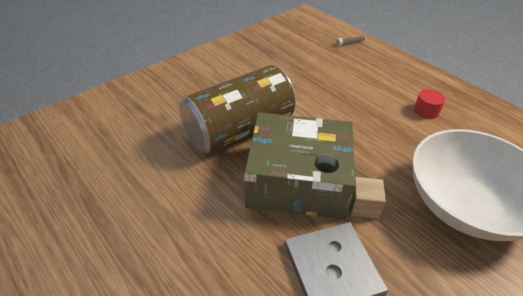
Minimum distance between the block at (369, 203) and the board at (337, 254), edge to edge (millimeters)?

14

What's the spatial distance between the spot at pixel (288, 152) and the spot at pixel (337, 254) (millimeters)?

104

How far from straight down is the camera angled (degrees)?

45

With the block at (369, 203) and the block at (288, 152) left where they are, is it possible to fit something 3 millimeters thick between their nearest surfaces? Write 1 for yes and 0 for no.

1

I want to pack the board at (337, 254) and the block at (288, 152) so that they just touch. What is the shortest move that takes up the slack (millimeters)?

9

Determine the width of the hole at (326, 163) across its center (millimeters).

23

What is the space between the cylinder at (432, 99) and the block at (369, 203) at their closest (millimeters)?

154

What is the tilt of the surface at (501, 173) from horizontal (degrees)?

45

